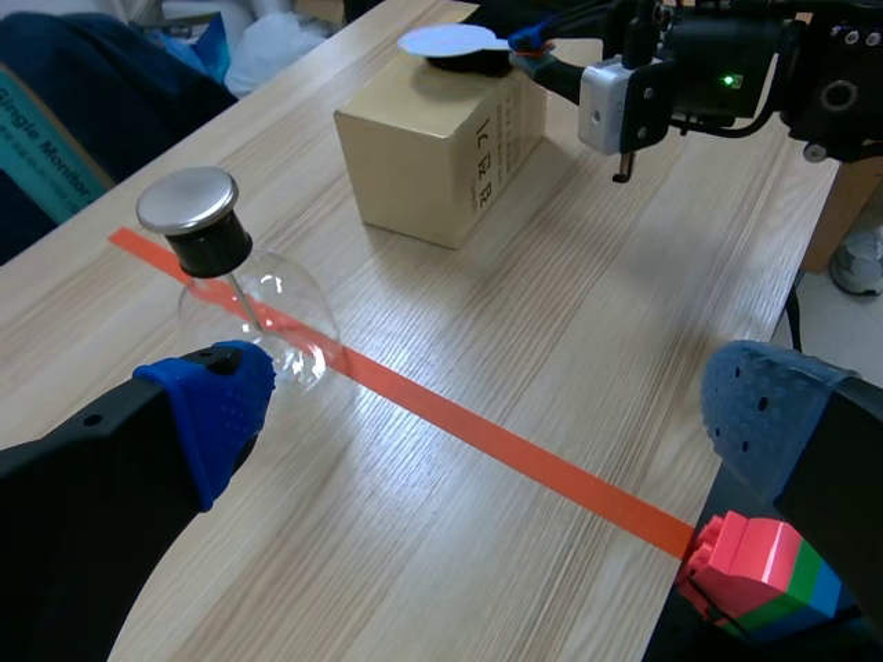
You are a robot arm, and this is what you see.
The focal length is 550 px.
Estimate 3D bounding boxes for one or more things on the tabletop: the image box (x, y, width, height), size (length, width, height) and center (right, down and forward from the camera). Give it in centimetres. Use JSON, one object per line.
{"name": "clear glass bottle", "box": [137, 167, 204, 226], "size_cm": [7.8, 4.9, 15.3], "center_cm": [-11.3, -1.6, 32.2]}

